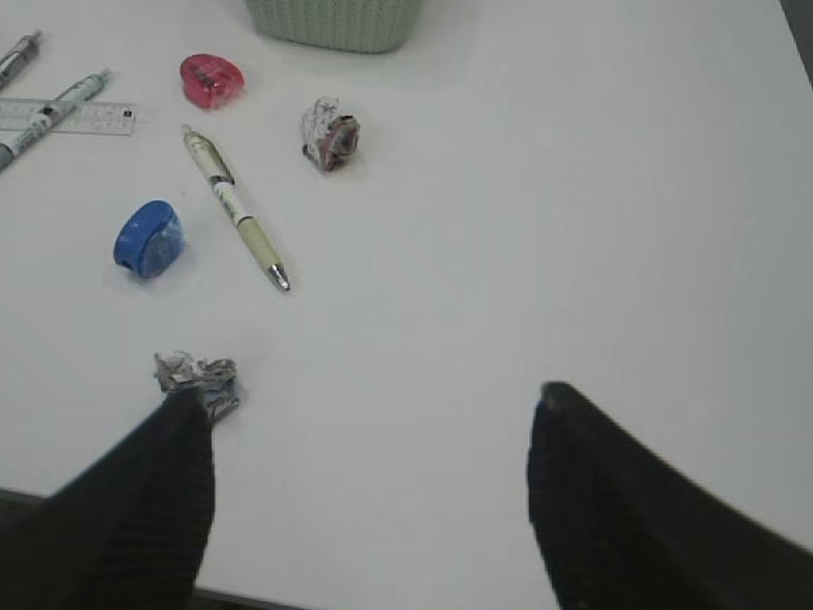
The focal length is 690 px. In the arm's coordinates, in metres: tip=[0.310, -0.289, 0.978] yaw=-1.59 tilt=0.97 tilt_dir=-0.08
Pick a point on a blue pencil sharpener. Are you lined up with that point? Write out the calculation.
Blue pencil sharpener: at (151, 237)
Where the gripper would land if lowered straight down: (318, 572)
Error right in the image: about -0.093 m
Error up in the image: about 0.163 m
Image right, in the arm's axes = (cos(yaw), sin(yaw)) = (cos(-1.59), sin(-1.59)) = (-0.019, -1.000)
Image up, in the arm's axes = (-sin(yaw), cos(yaw)) = (1.000, -0.019)
Move = error right * image right + error up * image up = -0.093 * (-0.019, -1.000) + 0.163 * (1.000, -0.019) = (0.165, 0.090) m
Goal = tip + move = (0.310, -0.289) + (0.165, 0.090) = (0.475, -0.199) m
Distance to move = sqrt(0.165^2 + 0.090^2) = 0.188 m
Lined up (within 0.02 m)? 0.188 >= 0.02, so no
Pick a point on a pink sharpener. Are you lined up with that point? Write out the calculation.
Pink sharpener: at (213, 81)
Where the gripper would land if lowered straight down: (318, 572)
Error right in the image: about -0.078 m
Error up in the image: about 0.313 m
Image right, in the arm's axes = (cos(yaw), sin(yaw)) = (cos(-1.59), sin(-1.59)) = (-0.019, -1.000)
Image up, in the arm's axes = (-sin(yaw), cos(yaw)) = (1.000, -0.019)
Move = error right * image right + error up * image up = -0.078 * (-0.019, -1.000) + 0.313 * (1.000, -0.019) = (0.314, 0.072) m
Goal = tip + move = (0.310, -0.289) + (0.314, 0.072) = (0.624, -0.217) m
Distance to move = sqrt(0.314^2 + 0.072^2) = 0.322 m
Lined up (within 0.02 m)? 0.322 >= 0.02, so no
